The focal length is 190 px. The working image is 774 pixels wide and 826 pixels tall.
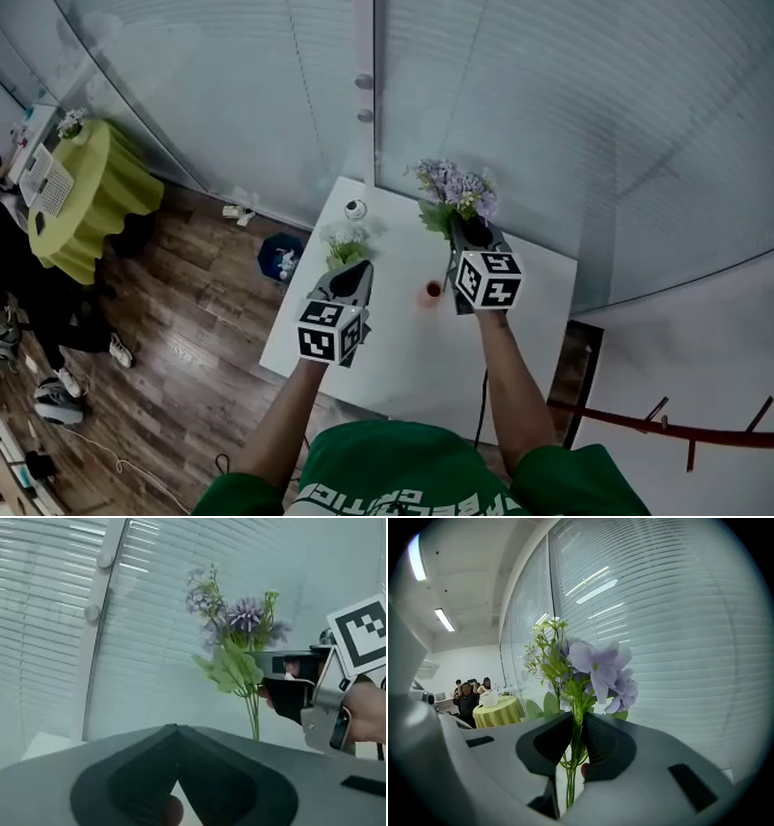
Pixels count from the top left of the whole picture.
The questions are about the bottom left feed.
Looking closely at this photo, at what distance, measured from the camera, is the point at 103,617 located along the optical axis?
35.3 centimetres

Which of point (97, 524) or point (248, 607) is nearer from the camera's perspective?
point (248, 607)

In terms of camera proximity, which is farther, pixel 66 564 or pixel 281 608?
pixel 281 608

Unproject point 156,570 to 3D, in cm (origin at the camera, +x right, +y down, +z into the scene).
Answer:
(-7.6, -21.3, 34.8)

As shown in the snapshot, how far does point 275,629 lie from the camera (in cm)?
24.6

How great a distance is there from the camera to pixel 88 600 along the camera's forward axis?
0.317 meters

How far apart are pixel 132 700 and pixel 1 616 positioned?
1.211 feet

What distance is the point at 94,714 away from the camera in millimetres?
439

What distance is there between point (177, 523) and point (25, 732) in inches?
26.06

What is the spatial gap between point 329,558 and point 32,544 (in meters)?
0.807

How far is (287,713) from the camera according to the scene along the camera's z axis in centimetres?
23.2

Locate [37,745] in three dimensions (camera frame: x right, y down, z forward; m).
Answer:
(-0.352, 0.188, 0.351)

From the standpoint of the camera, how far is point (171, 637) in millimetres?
417

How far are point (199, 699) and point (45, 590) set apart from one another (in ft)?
1.479

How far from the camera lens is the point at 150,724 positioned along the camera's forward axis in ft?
1.618

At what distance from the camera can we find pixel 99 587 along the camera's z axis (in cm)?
31.3

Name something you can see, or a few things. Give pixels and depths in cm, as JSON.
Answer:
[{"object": "purple flowers", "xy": [238, 623], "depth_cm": 23.6}]

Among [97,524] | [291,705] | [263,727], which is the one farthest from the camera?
[263,727]
